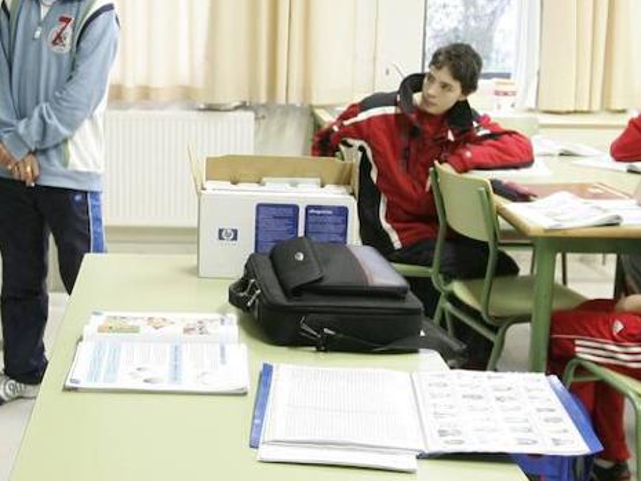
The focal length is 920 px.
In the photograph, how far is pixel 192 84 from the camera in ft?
15.3

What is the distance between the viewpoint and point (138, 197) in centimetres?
471

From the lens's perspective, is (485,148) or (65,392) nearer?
(65,392)

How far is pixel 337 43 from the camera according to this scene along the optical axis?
187 inches

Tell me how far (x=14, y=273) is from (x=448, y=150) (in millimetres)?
1541

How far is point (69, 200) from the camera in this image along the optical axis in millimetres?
2770

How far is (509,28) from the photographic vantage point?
5123 millimetres

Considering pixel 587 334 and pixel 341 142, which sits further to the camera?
pixel 341 142

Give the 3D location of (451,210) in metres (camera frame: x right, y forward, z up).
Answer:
(0.39, 3.00, 0.10)

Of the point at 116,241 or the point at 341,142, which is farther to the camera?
the point at 116,241

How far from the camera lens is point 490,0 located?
5078 mm

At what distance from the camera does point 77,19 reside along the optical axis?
2.67 m

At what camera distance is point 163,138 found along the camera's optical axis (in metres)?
4.64

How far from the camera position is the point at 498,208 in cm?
281

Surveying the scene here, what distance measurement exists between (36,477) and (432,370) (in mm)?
695

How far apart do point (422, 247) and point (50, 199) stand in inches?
50.8

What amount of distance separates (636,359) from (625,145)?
142 cm

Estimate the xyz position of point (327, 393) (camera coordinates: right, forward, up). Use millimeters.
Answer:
(3, 1486, -233)

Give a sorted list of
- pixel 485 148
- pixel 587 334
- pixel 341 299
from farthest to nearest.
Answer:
pixel 485 148
pixel 587 334
pixel 341 299

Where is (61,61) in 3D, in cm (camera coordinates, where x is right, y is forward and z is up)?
(-79, 270, 55)

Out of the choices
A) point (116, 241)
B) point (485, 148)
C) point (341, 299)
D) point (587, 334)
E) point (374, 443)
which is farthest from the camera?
point (116, 241)

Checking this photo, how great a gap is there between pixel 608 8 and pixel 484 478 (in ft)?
13.2

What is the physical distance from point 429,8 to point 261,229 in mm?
3372
